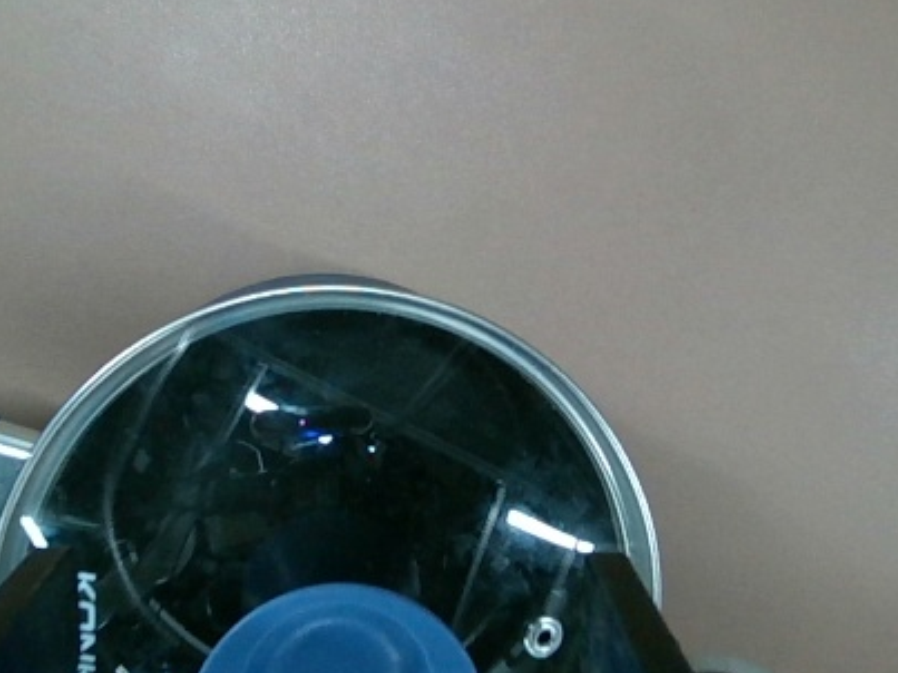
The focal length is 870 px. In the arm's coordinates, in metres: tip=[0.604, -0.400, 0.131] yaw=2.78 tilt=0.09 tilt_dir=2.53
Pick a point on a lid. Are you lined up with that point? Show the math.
Lid: pixel (304, 433)
Going straight down, the gripper lands at: (328, 447)
Error right in the picture ≈ -0.006 m
Error up in the picture ≈ 0.004 m
Picture right, in the arm's axes = (cos(yaw), sin(yaw)) = (cos(2.78), sin(2.78)) = (-0.935, 0.354)
Picture up, in the arm's axes = (-sin(yaw), cos(yaw)) = (-0.354, -0.935)
Move = error right × picture right + error up × picture up = -0.006 × (-0.935, 0.354) + 0.004 × (-0.354, -0.935) = (0.004, -0.006) m
New position = tip + move = (0.604, -0.400) + (0.004, -0.006) = (0.608, -0.406) m
Length of the move = √(0.004² + (-0.006)²) = 0.007 m
Lined up (within 0.02 m)? 0.007 < 0.02, so yes
